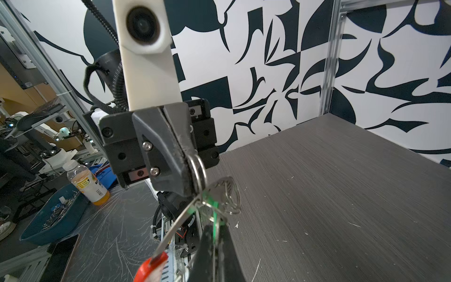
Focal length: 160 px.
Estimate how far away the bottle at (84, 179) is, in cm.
59.0
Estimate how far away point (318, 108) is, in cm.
82.8
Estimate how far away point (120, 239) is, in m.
0.51
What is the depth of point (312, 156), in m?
0.59
